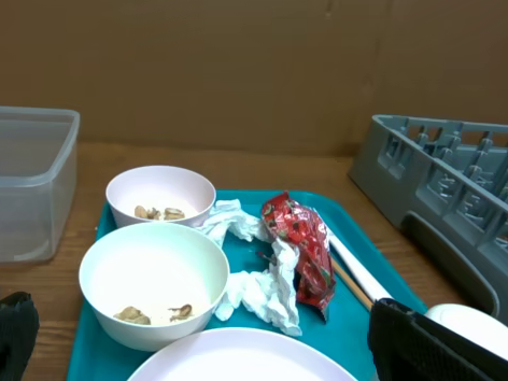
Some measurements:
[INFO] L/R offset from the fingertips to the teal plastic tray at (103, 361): 7.3 centimetres left
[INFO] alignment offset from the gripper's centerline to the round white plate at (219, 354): 1.1 centimetres right / 14.7 centimetres down
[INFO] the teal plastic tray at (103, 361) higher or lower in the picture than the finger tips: lower
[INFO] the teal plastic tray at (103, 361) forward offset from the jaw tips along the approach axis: 10.2 centimetres
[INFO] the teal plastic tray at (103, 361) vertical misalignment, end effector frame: 15.3 centimetres down
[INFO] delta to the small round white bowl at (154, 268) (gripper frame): 4.5 centimetres left / 13.3 centimetres down / 18.3 centimetres forward
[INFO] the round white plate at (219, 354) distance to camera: 25.2 centimetres
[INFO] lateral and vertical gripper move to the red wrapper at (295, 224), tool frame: 9.0 centimetres right / 11.1 centimetres down
